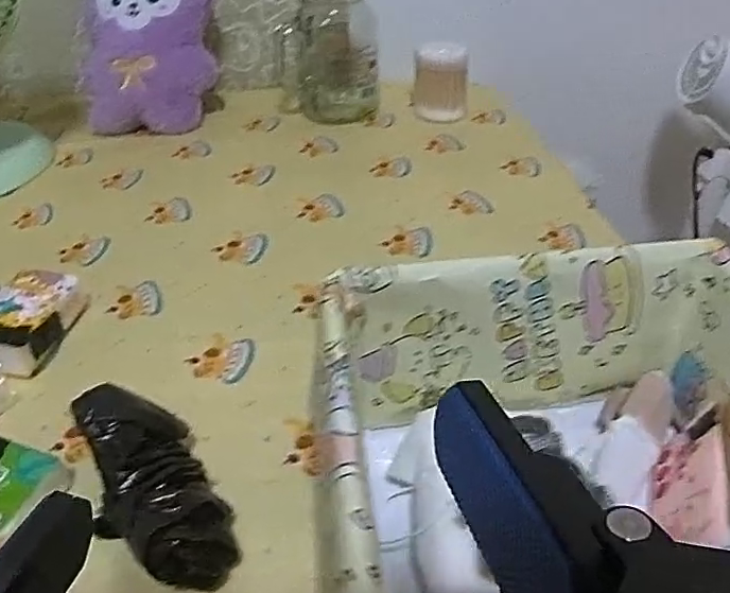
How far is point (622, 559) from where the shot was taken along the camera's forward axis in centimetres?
7.7

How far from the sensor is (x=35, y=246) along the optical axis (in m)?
0.443

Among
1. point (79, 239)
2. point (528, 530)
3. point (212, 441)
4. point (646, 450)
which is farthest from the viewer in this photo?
point (79, 239)

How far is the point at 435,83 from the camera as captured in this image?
62.3 centimetres

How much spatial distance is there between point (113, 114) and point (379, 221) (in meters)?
0.309

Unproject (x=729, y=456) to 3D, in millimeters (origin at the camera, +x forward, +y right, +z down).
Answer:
(259, 169, 75)

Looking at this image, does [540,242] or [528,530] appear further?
[540,242]

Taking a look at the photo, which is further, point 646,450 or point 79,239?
point 79,239

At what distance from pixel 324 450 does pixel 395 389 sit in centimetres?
8.4

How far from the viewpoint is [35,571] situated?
86mm

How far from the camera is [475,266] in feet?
0.863

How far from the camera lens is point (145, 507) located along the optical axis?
0.791ft

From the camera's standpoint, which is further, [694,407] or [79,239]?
[79,239]

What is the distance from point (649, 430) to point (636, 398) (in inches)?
0.67

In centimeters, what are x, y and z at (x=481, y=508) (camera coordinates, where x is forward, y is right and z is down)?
(10.4, 2.0, 3.5)

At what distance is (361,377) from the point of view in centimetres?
28.1

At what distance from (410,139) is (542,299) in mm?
363

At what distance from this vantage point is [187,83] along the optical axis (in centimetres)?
59.4

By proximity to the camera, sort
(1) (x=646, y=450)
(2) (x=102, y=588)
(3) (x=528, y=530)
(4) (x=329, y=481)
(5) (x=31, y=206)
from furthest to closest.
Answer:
(5) (x=31, y=206)
(1) (x=646, y=450)
(2) (x=102, y=588)
(4) (x=329, y=481)
(3) (x=528, y=530)

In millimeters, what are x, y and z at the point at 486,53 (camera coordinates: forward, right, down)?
(734, 154, -279)

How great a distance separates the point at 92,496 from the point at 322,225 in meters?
0.265

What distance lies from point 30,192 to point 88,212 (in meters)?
0.079

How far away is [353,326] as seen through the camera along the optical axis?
25.9 centimetres
